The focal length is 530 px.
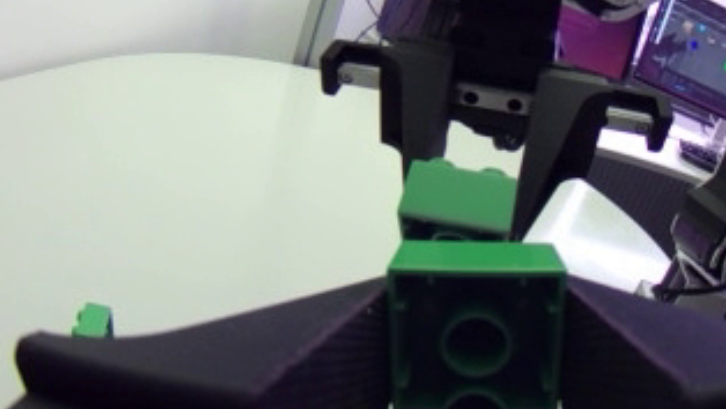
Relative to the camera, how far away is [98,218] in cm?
44.6

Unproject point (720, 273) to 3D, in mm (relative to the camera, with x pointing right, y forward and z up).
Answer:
(339, 421, -77)

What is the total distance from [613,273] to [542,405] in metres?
0.59

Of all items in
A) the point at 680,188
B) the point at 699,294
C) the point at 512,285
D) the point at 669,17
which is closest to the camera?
the point at 512,285

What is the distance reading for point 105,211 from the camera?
1.510ft

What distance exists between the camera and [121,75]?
0.75 metres

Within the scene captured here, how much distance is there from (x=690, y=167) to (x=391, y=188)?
1058 mm

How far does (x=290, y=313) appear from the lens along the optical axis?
3.05 inches

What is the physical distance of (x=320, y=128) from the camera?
2.568 ft

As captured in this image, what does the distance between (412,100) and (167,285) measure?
0.29 m

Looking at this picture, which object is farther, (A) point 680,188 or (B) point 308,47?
(A) point 680,188

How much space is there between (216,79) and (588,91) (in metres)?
0.76

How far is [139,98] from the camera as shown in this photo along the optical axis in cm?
69.8

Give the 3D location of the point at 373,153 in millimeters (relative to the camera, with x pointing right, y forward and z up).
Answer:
(15, 759, 73)

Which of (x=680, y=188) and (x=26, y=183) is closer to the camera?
(x=26, y=183)

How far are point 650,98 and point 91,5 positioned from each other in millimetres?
841

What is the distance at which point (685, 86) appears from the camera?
1531 millimetres

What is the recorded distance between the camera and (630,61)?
1550 mm

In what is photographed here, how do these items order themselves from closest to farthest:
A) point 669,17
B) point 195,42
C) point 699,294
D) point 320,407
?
point 320,407, point 699,294, point 195,42, point 669,17

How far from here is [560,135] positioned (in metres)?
0.18

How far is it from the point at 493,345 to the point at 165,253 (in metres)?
0.40

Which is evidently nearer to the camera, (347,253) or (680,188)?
(347,253)

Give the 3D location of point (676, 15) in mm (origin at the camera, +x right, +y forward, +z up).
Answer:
(1030, 1444, 626)
